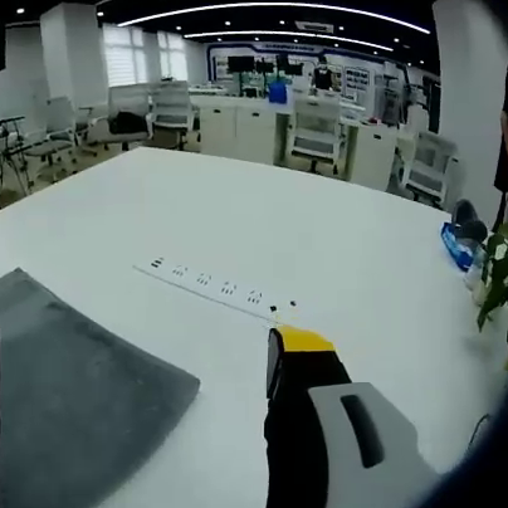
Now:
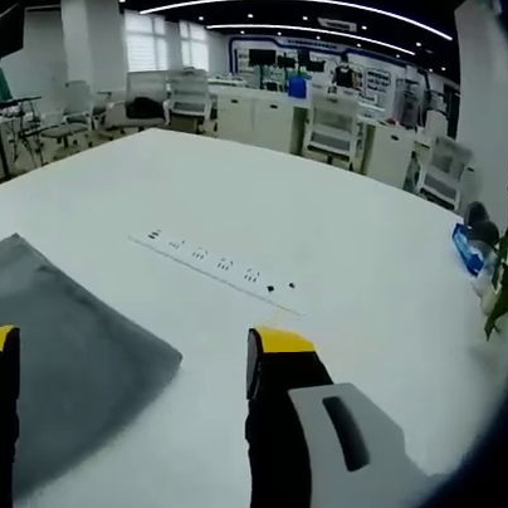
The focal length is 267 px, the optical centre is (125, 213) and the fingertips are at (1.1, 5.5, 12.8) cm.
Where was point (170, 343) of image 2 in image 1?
[187, 371]
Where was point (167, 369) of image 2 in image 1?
[186, 395]
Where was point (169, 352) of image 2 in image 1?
[187, 379]
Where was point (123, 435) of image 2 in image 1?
[149, 466]
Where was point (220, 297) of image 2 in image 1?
[227, 321]
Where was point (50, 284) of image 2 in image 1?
[61, 322]
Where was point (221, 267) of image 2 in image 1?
[225, 291]
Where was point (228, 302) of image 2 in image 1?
[235, 325]
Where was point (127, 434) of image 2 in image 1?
[152, 464]
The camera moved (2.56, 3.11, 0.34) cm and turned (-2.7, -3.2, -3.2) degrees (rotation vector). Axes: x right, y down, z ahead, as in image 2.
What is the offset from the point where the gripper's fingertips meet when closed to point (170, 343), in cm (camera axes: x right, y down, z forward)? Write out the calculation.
Same point in image 1: (187, 371)
Lens distortion: too large to triangulate
Depth by eye: about 25.8 cm
Right of the camera: about 4.8 cm
Down from the camera: about 14.0 cm
From the fingertips = (right, down, depth) - fingertips = (4.8, 14.0, 25.8) - (1.1, 5.5, 12.8) = (3.7, 8.5, 13.0) cm
Between the fingers? no
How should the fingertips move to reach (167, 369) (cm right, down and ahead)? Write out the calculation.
Same point in image 1: (186, 395)
Lens distortion: too large to triangulate
Depth by eye: about 23.1 cm
Right of the camera: about 4.2 cm
Down from the camera: about 15.6 cm
From the fingertips = (right, down, depth) - fingertips = (4.2, 15.6, 23.1) - (1.1, 5.5, 12.8) = (3.1, 10.1, 10.3) cm
Between the fingers? no
